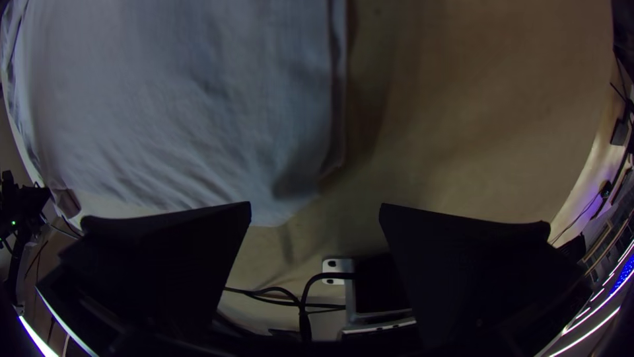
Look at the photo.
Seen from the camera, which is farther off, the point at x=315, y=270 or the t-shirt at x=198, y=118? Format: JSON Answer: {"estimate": "point at x=315, y=270"}
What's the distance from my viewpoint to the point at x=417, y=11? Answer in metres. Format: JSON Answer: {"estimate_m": 0.082}
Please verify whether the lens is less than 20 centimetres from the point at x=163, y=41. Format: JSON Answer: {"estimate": true}
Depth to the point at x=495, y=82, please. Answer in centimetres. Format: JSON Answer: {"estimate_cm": 9.5}
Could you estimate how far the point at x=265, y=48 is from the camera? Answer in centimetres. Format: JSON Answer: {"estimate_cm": 9.5}
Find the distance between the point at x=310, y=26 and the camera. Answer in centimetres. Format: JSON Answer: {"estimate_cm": 8.9}
